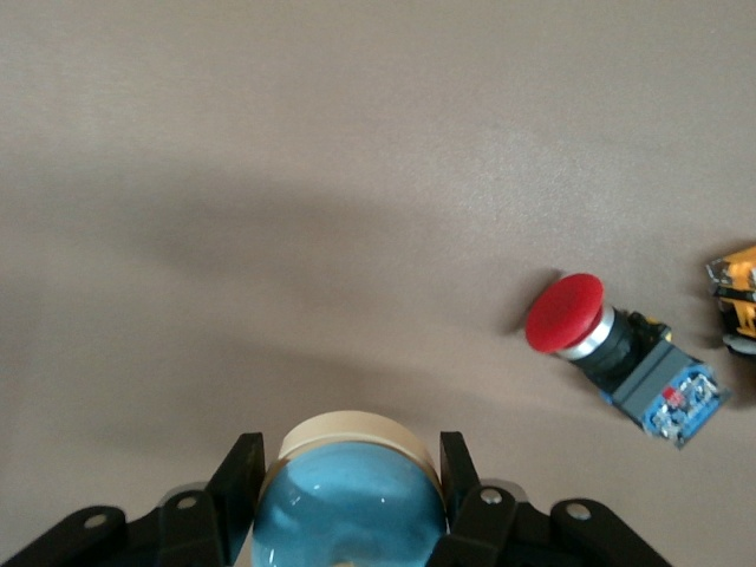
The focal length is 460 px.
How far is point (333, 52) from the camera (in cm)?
18.9
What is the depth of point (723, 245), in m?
0.201
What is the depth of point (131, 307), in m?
0.206
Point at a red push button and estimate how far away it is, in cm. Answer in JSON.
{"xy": [603, 347], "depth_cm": 17.7}
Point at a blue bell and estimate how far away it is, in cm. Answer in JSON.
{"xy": [350, 501], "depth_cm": 12.5}
